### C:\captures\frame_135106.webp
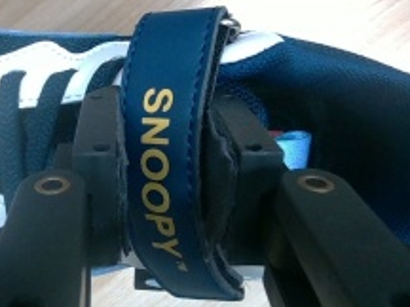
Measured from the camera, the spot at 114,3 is 19.1 cm away.
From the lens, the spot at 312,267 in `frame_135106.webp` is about 6.9 cm away.
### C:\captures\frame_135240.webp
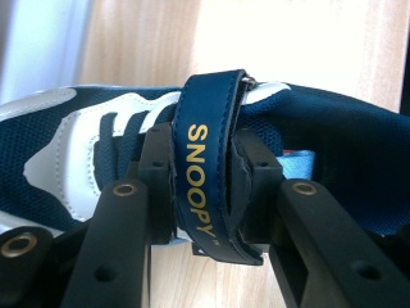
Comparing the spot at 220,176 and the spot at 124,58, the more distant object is the spot at 124,58.
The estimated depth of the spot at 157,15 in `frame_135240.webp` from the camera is 21.7 cm.
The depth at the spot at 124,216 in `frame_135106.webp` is 9.0 cm.
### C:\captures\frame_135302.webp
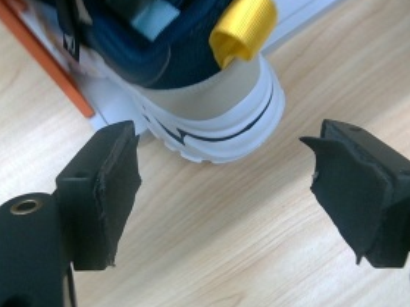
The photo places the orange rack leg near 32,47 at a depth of 18.7 cm.
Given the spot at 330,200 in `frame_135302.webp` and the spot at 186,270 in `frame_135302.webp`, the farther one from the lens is the spot at 186,270 in `frame_135302.webp`.
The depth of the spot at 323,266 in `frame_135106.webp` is 6.5 cm.
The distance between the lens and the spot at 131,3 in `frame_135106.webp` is 19.3 cm.
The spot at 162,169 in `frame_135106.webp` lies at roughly 9.0 cm from the camera.
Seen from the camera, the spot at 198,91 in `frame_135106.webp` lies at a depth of 8.9 cm.
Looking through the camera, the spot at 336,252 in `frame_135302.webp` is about 20.2 cm away.
